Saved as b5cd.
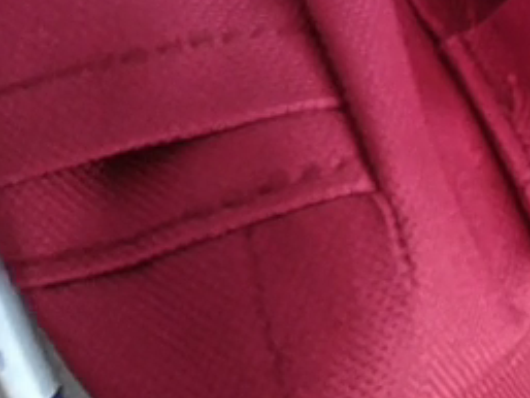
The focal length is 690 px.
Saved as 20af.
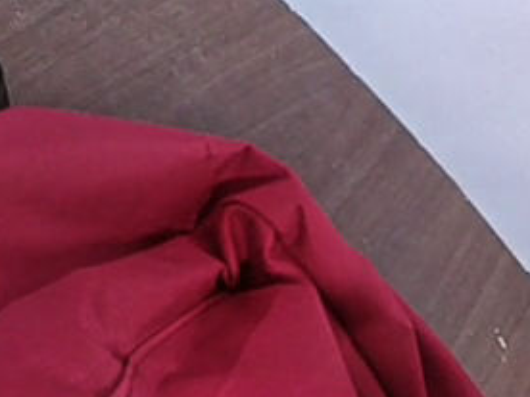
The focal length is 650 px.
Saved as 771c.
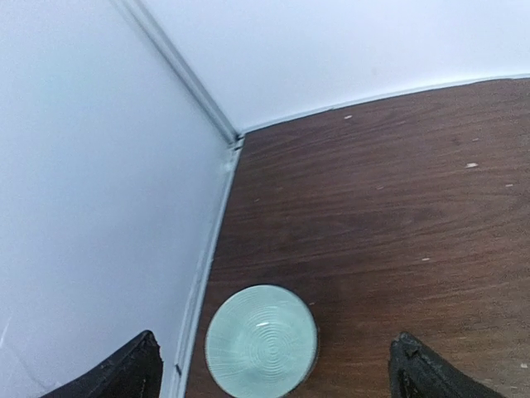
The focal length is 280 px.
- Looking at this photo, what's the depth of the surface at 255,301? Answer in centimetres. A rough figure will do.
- 26 cm
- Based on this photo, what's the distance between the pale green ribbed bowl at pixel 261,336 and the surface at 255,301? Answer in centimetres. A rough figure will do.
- 4 cm
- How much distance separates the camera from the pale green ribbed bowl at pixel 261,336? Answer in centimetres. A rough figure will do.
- 26 cm
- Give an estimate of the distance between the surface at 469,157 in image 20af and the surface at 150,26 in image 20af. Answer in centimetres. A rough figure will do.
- 25 cm
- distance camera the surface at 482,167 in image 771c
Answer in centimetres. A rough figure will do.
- 28 cm
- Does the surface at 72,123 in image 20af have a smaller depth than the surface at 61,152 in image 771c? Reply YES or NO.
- YES
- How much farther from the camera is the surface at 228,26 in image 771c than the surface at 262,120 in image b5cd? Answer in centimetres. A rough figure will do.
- 29 cm
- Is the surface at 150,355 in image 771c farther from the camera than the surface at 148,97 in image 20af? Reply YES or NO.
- NO
